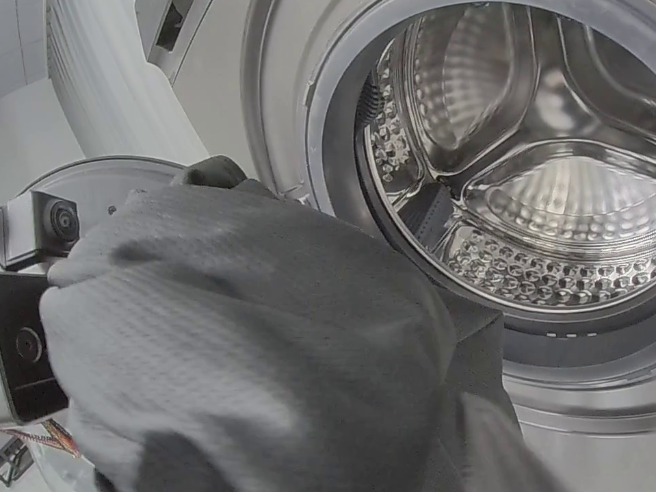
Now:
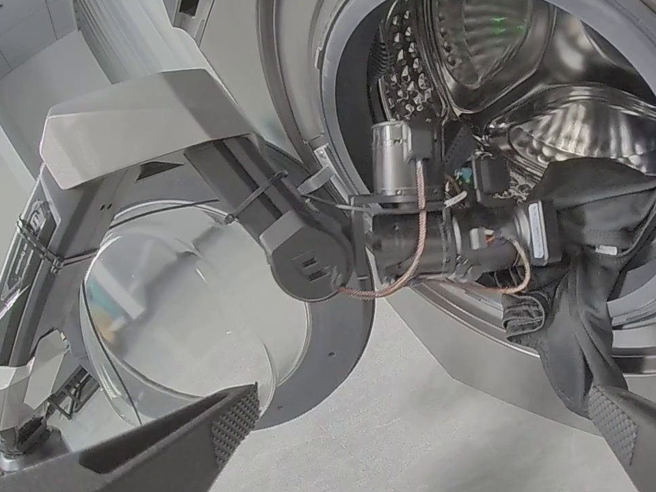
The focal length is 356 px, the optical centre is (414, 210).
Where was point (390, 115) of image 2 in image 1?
[373, 168]
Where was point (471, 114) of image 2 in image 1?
[449, 177]
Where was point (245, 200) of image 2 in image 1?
moved
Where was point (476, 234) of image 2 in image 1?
moved
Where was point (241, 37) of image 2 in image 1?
[220, 74]
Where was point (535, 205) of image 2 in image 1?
moved
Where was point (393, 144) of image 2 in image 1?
moved
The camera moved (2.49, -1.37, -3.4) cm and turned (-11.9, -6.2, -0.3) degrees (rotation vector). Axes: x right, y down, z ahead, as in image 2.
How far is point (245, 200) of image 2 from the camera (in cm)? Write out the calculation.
Same point in image 1: it moved, so can't triangulate
Depth: about 22.6 cm
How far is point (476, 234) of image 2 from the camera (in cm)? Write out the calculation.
Same point in image 1: it moved, so can't triangulate
Depth: about 26.7 cm
